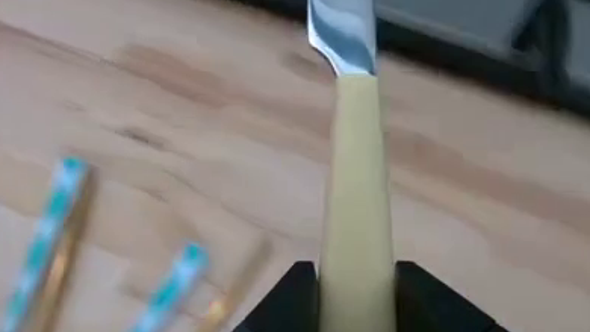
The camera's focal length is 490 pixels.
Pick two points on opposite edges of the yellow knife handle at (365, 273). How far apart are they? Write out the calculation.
Physical size ~ 1.5 cm
Edges: (321, 273), (394, 273)
Size in the image = 394 - 321 = 73 px
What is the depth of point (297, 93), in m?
0.376
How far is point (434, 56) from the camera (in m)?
0.388
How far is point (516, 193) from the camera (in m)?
0.347
